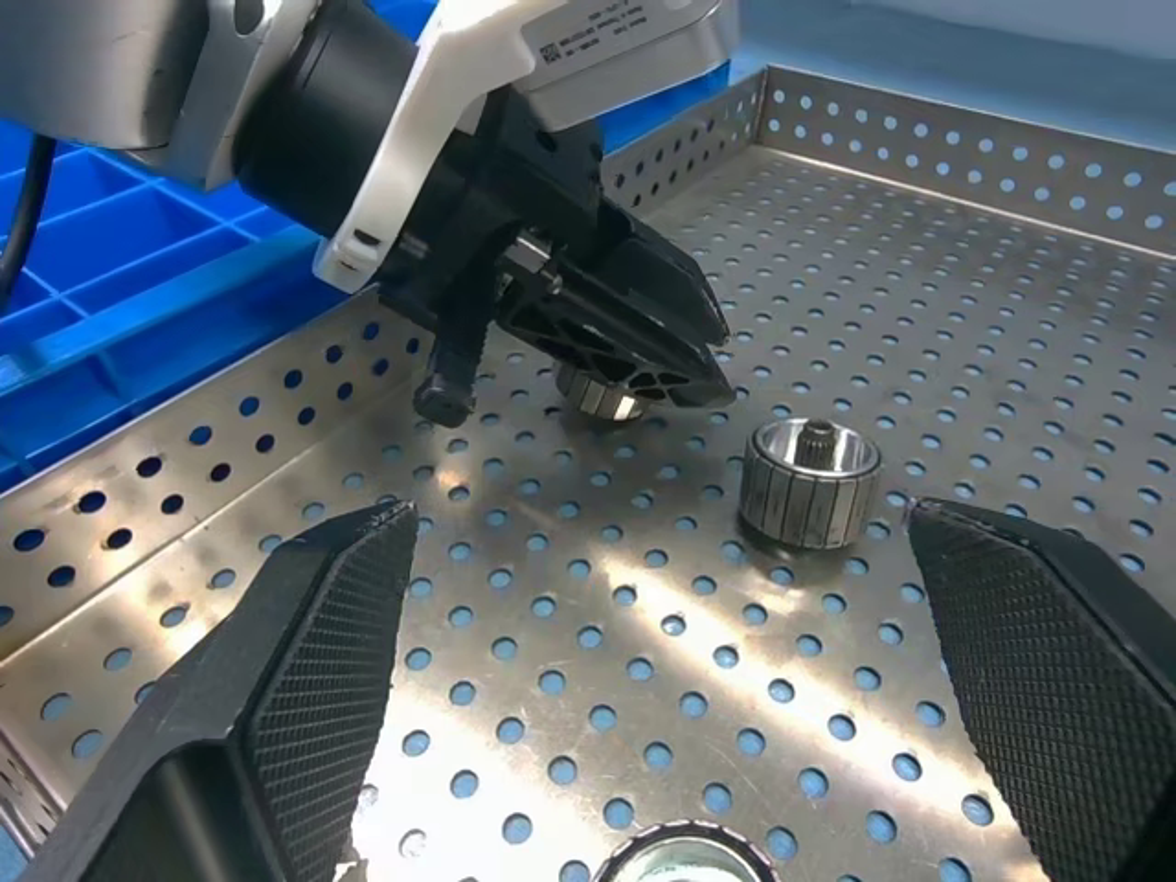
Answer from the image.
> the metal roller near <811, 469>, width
Around 35 millimeters across.
